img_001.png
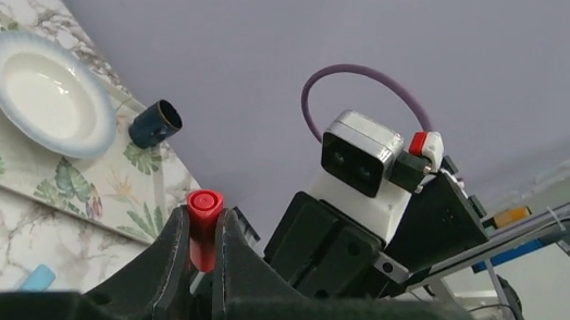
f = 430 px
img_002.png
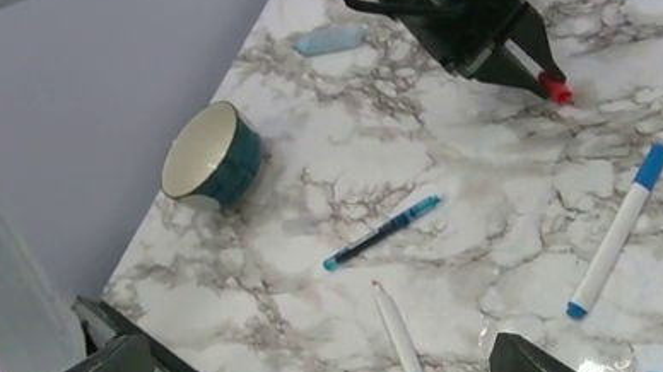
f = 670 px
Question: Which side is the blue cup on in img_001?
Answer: left

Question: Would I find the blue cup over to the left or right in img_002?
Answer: left

